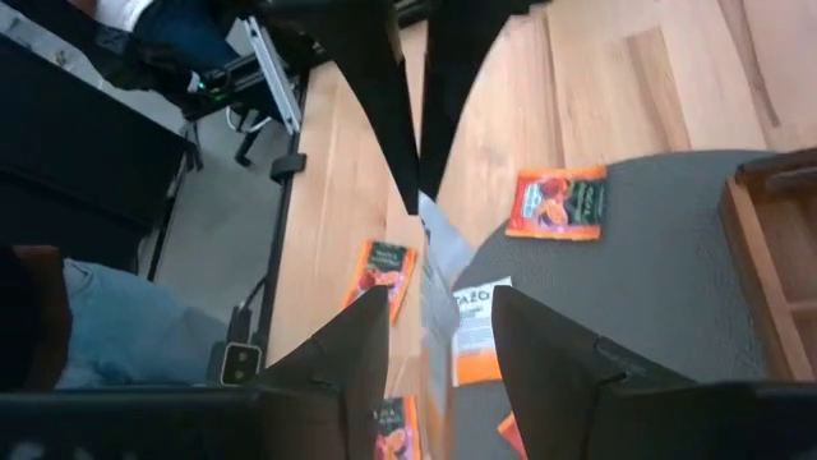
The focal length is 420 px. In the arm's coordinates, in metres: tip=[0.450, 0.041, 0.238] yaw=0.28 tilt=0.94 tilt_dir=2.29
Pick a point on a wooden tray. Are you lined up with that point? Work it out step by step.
Wooden tray: at (770, 192)
Spot straight below the gripper: (586, 387)
Gap right in the image ≈ 0.133 m
Gap up in the image ≈ 0.107 m
Image right, in the arm's axes = (cos(yaw), sin(yaw)) = (cos(0.28), sin(0.28)) = (0.961, 0.276)
Image up, in the arm's axes = (-sin(yaw), cos(yaw)) = (-0.276, 0.961)
Move = gap right * image right + gap up * image up = 0.133 * (0.961, 0.276) + 0.107 * (-0.276, 0.961) = (0.098, 0.140) m
New position = tip + move = (0.450, 0.041) + (0.098, 0.140) = (0.548, 0.181) m
Distance to move = sqrt(0.098^2 + 0.140^2) = 0.171 m
Lined up (within 0.02 m)? 0.171 >= 0.02, so no
